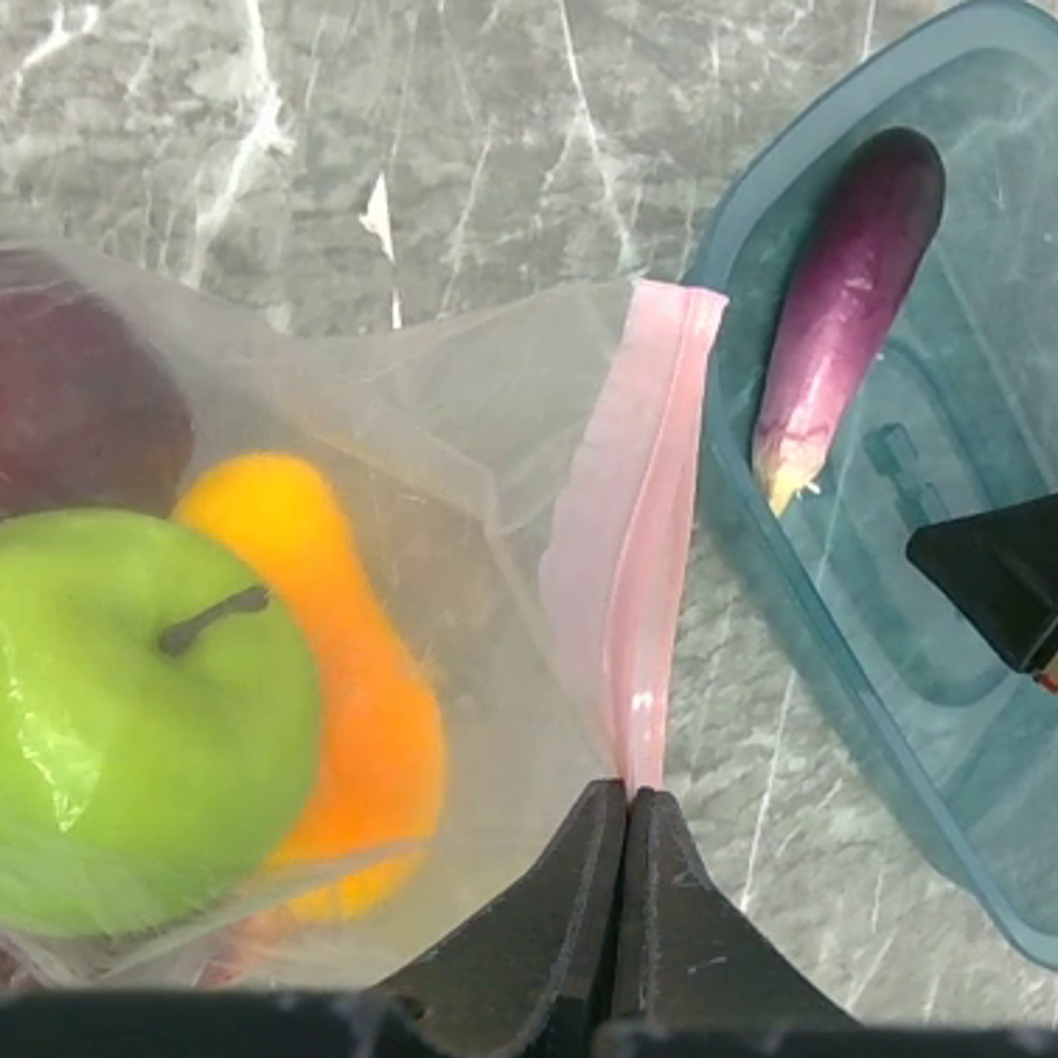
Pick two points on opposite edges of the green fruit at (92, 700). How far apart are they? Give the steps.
Actual size ≈ 8.4 cm
Edge pixels: (69, 937), (112, 512)
Size in the image = √((112 − 69)² + (937 − 512)²) = 427 px
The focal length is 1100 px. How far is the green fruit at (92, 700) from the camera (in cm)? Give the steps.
Depth = focal length × actual size ÷ size in the image = 1100 × 8.4 ÷ 427 = 21.6 cm
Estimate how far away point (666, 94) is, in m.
0.407
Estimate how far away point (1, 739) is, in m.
0.195
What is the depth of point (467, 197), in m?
0.369
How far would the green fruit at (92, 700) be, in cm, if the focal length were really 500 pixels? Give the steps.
Depth = focal length × actual size ÷ size in the image = 500 × 8.4 ÷ 427 = 9.8 cm
